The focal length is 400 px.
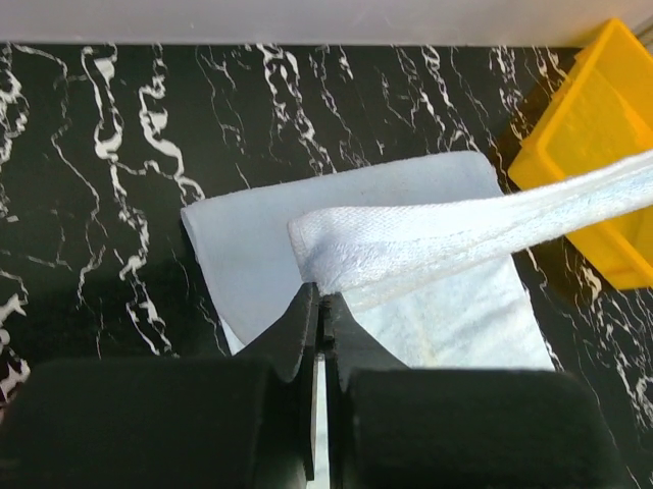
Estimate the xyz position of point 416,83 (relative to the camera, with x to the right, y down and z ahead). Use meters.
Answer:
(0.108, -0.201, 0.482)

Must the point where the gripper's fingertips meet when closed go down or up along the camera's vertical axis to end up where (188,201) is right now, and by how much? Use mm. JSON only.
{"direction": "up", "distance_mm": 59}

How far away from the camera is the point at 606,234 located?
45.4 cm

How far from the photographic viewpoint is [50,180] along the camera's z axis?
297mm

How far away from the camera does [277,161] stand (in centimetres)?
37.7

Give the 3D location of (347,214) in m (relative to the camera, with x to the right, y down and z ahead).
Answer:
(0.007, -0.013, 0.150)

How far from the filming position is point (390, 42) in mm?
478

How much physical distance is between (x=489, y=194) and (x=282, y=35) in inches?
11.46

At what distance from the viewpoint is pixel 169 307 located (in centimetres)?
30.6

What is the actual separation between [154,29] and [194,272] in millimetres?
222

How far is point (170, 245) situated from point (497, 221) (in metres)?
0.247

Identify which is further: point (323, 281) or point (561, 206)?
point (561, 206)

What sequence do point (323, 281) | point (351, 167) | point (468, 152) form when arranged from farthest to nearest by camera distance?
point (468, 152), point (351, 167), point (323, 281)

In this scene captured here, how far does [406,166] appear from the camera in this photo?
1.426ft

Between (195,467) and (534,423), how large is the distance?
27mm

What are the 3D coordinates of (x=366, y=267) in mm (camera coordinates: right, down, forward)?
(15, 7, 150)

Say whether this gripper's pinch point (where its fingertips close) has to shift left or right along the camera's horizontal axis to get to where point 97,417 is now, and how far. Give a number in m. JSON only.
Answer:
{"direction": "left", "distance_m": 0.017}

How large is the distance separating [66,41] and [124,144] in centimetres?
10.2

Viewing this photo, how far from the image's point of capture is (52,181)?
0.976 feet

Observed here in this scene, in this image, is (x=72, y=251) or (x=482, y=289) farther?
(x=482, y=289)

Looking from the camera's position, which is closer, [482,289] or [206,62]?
[206,62]

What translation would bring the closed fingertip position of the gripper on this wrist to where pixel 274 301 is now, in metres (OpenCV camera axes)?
(-0.043, 0.025, 0.186)

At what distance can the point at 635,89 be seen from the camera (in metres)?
0.643

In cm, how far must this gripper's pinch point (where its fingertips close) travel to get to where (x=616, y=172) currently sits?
17.5

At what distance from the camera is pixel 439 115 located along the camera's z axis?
481mm

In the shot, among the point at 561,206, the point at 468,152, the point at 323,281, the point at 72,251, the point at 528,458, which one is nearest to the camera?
the point at 528,458

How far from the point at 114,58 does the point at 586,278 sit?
1.897 ft
